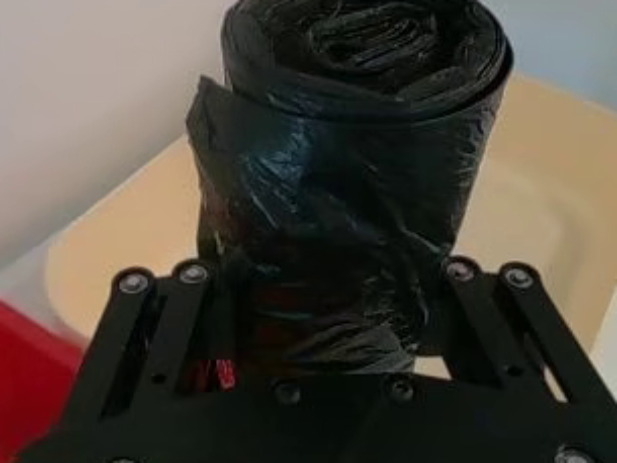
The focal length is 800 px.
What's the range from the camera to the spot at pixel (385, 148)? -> approximately 12.2 cm
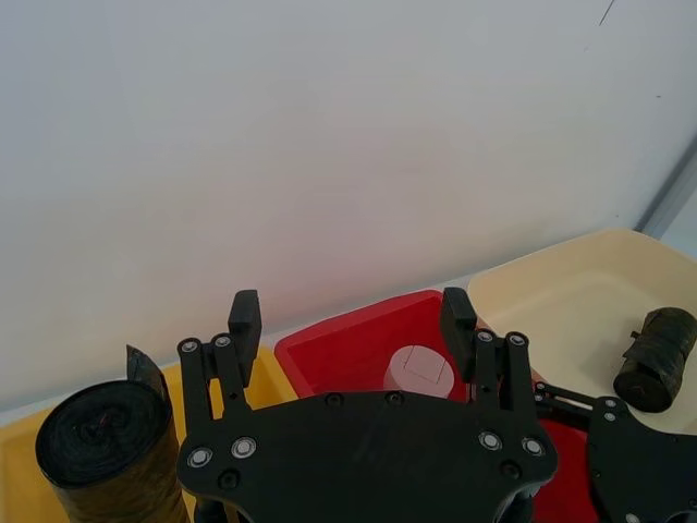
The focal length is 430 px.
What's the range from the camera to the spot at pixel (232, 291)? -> approximately 40.2 cm
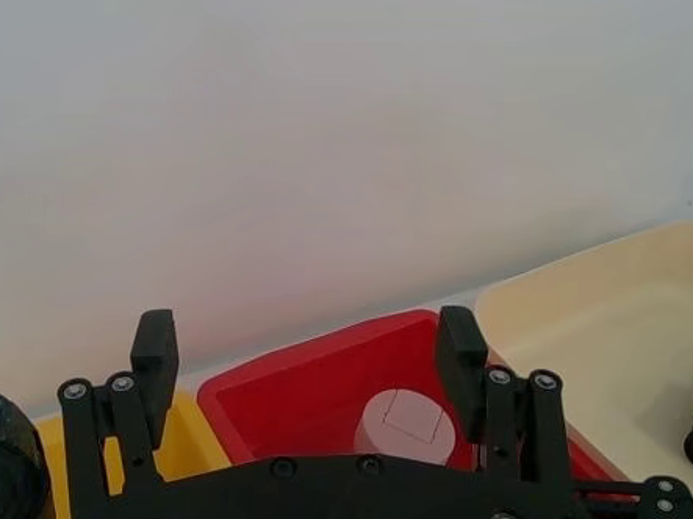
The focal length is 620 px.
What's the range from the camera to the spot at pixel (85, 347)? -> approximately 38.7 cm
